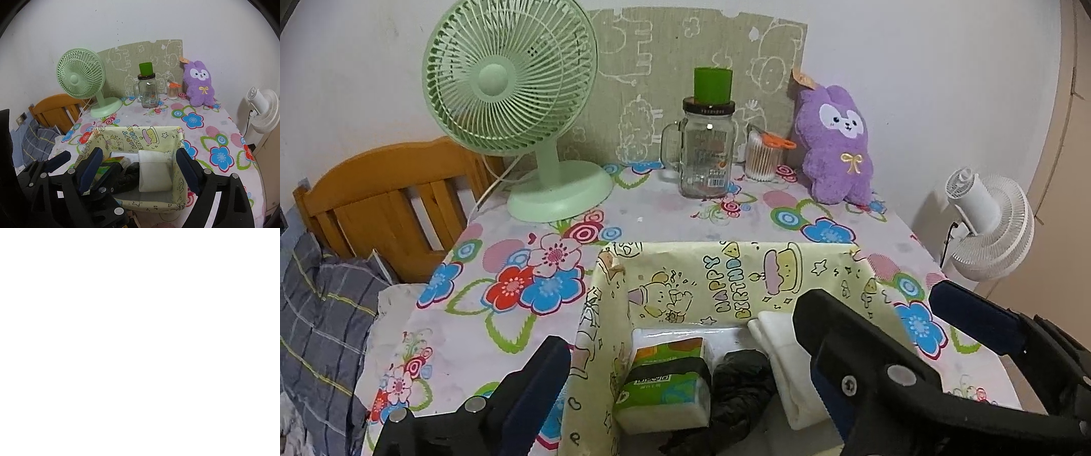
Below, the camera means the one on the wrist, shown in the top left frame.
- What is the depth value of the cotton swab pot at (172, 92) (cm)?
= 46.4
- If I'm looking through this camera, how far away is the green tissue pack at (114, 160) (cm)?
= 22.8
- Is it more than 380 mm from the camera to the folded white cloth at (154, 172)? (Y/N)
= N
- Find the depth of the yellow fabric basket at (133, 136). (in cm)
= 23.2
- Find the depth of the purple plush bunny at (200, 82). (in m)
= 0.375
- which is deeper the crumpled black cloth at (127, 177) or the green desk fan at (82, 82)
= green desk fan
